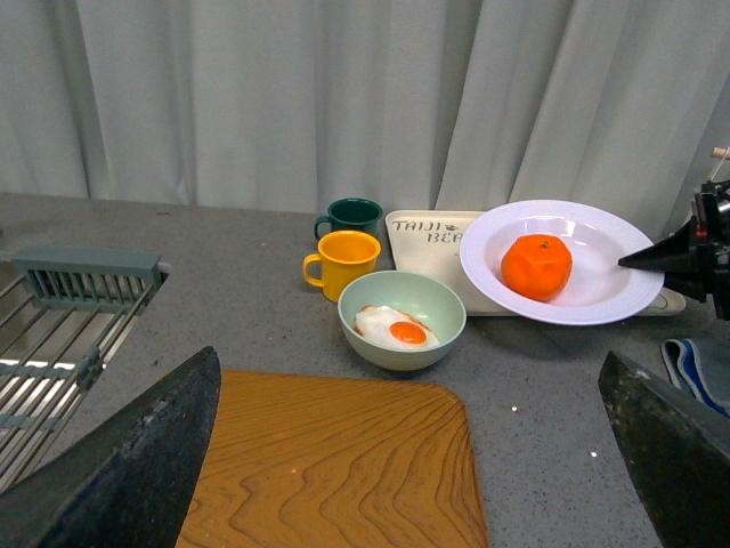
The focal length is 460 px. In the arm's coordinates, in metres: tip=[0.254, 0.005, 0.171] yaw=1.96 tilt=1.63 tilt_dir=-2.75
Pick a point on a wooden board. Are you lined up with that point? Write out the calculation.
Wooden board: at (331, 468)
Going straight down, the gripper lands: below the image
Error right in the image ≈ -0.030 m
Error up in the image ≈ 0.180 m
Image right, in the arm's axes = (cos(yaw), sin(yaw)) = (cos(1.96), sin(1.96)) = (-0.379, 0.925)
Image up, in the arm's axes = (-sin(yaw), cos(yaw)) = (-0.925, -0.379)
Move = error right × image right + error up × image up = -0.030 × (-0.379, 0.925) + 0.180 × (-0.925, -0.379) = (-0.155, -0.096) m
Goal = tip + move = (0.254, 0.005) + (-0.155, -0.096) = (0.099, -0.091) m
Distance to move = √((-0.155)² + (-0.096)²) = 0.182 m
Lined up (within 0.02 m)? 0.182 ≥ 0.02, so no
